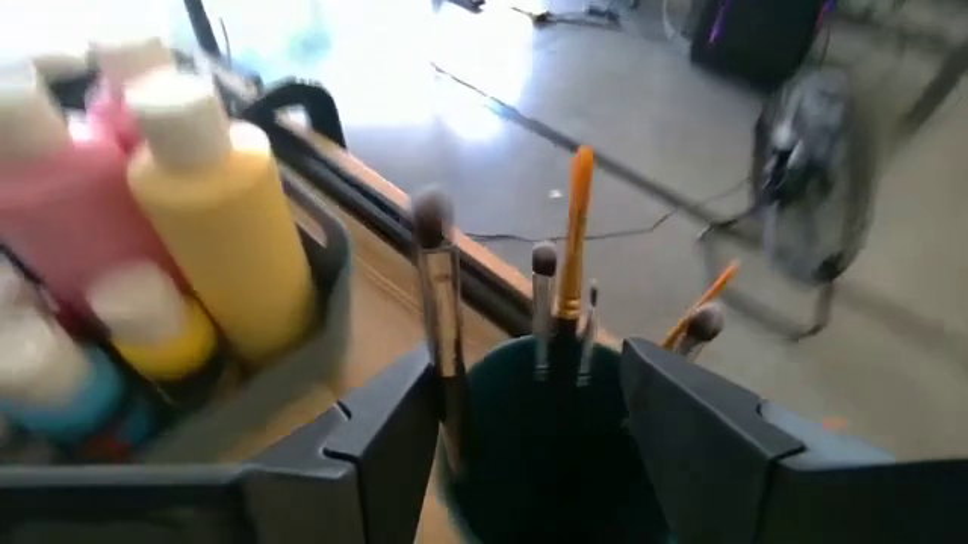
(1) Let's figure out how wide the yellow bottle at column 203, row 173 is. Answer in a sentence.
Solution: In reality, the yellow bottle at column 203, row 173 is 5.0 cm wide.
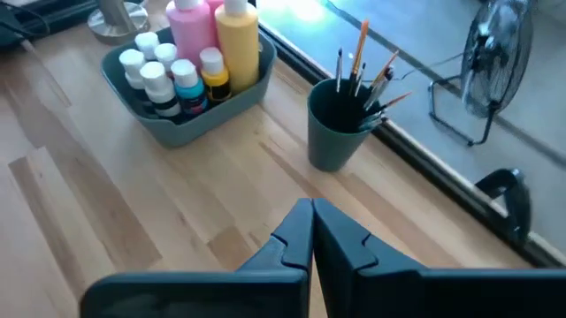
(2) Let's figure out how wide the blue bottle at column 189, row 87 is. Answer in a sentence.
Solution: In reality, the blue bottle at column 189, row 87 is 3.3 cm wide.
